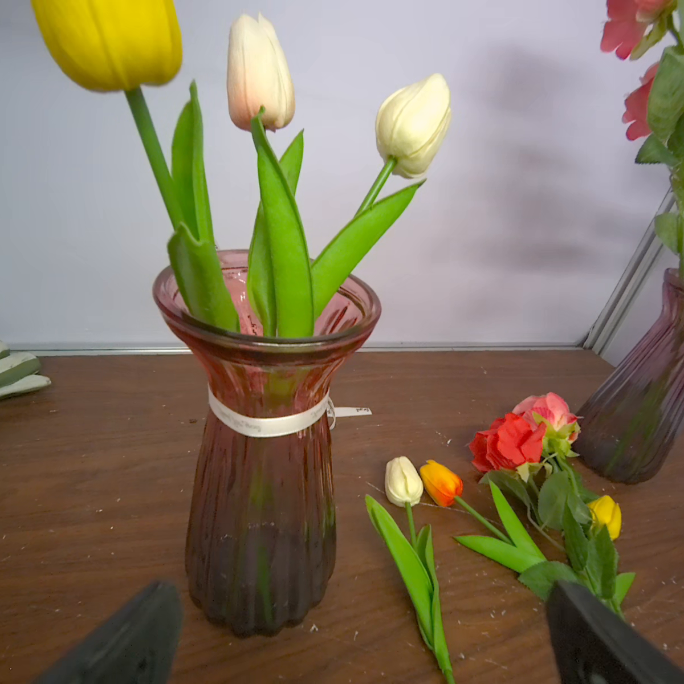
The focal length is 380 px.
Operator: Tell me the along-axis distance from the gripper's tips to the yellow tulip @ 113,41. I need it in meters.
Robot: 0.059 meters along the approach axis.
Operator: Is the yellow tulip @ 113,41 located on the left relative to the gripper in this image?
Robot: Yes.
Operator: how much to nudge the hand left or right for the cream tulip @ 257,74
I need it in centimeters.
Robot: That's 4.8 centimeters to the left.
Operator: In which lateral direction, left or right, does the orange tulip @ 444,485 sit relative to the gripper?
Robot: Right, as far as I can tell.
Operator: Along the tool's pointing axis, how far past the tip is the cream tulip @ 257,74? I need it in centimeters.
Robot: Around 15.9 centimeters to go.
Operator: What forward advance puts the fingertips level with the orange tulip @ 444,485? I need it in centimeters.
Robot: Around 22.0 centimeters forward.
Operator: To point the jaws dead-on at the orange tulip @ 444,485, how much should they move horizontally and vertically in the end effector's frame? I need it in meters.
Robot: It's 0.082 meters to the right and 0.172 meters down.
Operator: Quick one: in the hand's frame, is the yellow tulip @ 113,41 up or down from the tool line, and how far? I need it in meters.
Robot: It's 0.113 meters up.
